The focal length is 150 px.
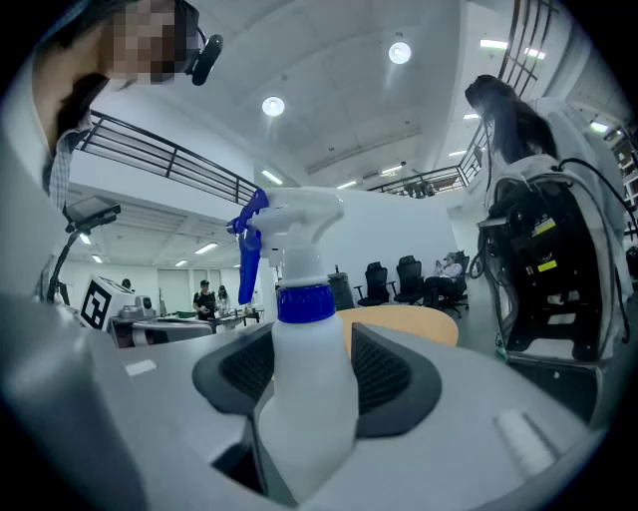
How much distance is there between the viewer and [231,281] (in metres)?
5.62

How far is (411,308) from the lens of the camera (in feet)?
2.03

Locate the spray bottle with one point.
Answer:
(304,380)

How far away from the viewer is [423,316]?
1.533 ft

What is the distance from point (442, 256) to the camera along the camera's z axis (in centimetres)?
252.0

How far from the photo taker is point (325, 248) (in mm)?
3292

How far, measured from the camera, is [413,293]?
1964 mm

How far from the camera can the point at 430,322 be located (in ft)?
1.28
